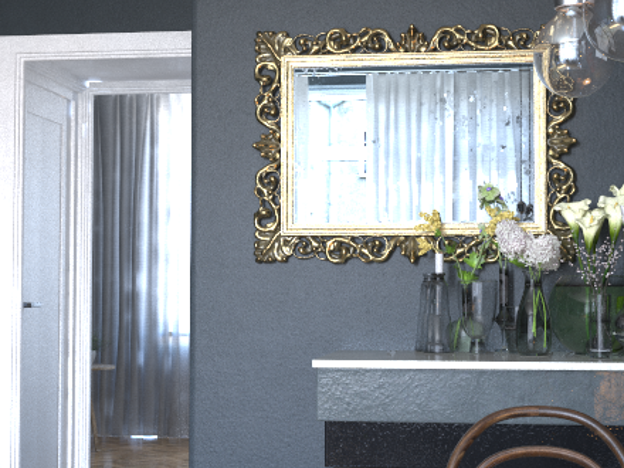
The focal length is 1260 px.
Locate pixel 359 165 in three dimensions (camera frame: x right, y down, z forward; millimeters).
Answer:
(156, -226, 4128)

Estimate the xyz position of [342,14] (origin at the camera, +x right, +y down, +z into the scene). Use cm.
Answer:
(10, -73, 418)

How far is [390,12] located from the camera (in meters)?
4.15

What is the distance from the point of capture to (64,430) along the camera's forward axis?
6.25m

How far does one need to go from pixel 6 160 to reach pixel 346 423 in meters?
2.57

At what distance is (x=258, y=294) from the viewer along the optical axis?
4175mm

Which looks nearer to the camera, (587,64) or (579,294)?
(587,64)

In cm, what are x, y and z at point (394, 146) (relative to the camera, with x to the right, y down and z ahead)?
(27, -29, 411)

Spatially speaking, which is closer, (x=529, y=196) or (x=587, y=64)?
(x=587, y=64)

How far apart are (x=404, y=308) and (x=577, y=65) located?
8.16ft

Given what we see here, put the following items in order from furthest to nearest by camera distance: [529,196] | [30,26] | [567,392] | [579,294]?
[30,26], [529,196], [579,294], [567,392]

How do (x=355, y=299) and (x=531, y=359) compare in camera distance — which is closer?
(x=531, y=359)

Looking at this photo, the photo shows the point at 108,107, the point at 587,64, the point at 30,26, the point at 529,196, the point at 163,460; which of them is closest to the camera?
the point at 587,64

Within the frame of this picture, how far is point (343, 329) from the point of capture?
13.6ft

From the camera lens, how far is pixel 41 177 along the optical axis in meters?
5.98

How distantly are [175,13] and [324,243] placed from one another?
1.74m

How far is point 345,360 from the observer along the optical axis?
351 centimetres

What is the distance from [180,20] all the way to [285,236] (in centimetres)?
167

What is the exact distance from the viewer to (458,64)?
4095 millimetres

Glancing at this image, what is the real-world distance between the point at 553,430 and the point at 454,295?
29.5 inches

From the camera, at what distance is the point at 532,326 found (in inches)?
146

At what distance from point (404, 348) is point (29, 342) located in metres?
2.35

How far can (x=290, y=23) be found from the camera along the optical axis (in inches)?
165
